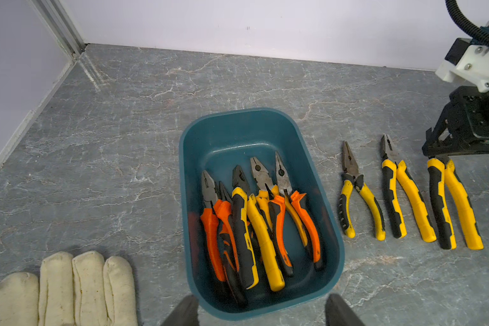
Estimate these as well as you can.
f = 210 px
**Question:** Pushed sideways the long way to the frame's border, which border does the cream work glove at (77, 309) hit, right or left? Format: JSON
**Answer:** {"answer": "right"}

**Question:** Of the left or right border of the picture, which does the cream work glove at (77, 309) sit away from? Format: JSON
**Answer:** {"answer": "right"}

**Question:** Would the yellow-and-black pliers at (442, 169) have a bigger row number than the cream work glove at (77, 309) in an image array where row 0 is the top? Format: JSON
**Answer:** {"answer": "no"}

